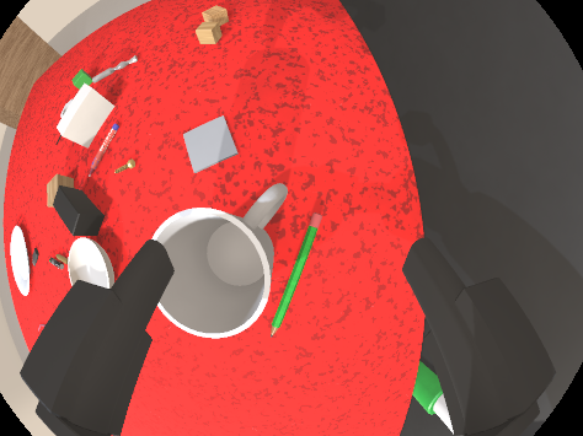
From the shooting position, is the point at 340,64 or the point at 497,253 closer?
the point at 497,253

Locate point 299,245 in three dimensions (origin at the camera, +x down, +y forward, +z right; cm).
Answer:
(2.8, 21.1, 0.8)

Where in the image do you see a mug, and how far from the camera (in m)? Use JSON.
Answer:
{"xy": [219, 267], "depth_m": 0.200}

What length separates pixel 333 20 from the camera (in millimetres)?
236

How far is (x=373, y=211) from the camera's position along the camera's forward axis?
0.718 feet

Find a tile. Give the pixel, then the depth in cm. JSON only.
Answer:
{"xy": [209, 144], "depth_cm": 20.6}

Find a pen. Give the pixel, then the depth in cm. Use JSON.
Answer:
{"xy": [103, 147], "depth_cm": 19.2}

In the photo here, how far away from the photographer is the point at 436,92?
0.21 m

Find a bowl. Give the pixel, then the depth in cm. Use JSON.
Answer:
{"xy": [90, 263], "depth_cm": 18.6}

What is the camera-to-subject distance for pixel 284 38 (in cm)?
22.6

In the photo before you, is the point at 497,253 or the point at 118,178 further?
the point at 118,178

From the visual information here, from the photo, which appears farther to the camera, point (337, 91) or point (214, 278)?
point (337, 91)

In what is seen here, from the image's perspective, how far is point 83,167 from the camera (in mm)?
195

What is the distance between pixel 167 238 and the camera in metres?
0.11

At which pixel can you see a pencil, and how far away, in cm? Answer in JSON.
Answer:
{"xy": [297, 272], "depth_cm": 20.0}

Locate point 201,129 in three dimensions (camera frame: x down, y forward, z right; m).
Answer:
(-0.101, 0.206, -0.103)

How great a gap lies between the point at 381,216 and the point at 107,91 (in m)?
0.46

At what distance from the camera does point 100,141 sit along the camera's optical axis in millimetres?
199

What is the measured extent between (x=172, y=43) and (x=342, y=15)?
301 millimetres

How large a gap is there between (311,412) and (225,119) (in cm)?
40.2

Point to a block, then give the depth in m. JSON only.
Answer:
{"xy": [78, 211], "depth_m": 0.148}

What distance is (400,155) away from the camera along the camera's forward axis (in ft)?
0.74

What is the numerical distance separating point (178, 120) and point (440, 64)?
0.36 meters
